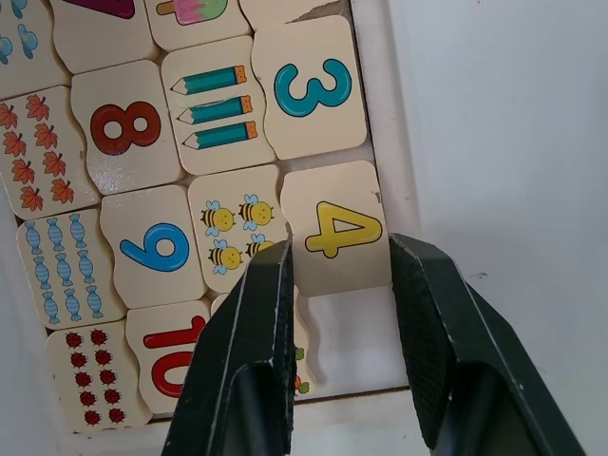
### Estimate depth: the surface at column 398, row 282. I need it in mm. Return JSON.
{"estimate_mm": 96}

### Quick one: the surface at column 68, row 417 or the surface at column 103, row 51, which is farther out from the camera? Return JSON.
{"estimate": "surface at column 68, row 417"}

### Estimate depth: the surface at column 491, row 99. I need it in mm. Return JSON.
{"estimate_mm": 103}

